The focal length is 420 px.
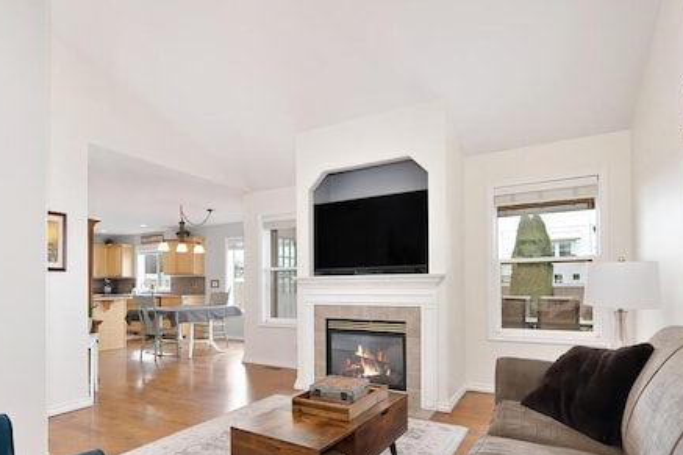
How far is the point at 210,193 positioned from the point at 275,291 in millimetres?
1782

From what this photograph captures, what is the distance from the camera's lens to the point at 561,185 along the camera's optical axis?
4.25 m

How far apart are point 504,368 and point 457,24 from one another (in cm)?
238

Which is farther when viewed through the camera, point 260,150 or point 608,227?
point 260,150

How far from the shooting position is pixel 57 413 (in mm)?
3354

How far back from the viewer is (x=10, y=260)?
6.85 feet

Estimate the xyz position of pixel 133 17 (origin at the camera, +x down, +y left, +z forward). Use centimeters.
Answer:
(-180, 182, 367)

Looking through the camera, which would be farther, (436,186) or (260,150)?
(260,150)

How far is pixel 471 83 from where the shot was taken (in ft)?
12.2

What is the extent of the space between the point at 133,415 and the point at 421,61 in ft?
12.6

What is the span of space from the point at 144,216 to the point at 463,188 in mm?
6049

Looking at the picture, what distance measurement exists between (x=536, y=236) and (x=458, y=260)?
2.67 feet

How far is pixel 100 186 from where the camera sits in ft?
18.4

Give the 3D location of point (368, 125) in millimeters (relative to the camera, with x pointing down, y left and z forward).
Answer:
(-974, -234, 4273)

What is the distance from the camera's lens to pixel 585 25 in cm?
318

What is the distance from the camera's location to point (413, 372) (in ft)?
12.5

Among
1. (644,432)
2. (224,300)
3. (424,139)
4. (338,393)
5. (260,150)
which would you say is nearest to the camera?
(644,432)

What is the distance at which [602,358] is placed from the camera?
2089 millimetres

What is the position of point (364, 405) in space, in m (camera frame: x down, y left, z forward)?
(1.00, -0.12, 2.26)

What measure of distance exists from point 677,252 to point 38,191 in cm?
365

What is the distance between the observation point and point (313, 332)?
171 inches

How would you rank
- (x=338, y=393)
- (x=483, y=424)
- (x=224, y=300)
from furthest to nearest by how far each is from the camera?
(x=224, y=300), (x=483, y=424), (x=338, y=393)

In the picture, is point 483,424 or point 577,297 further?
point 577,297
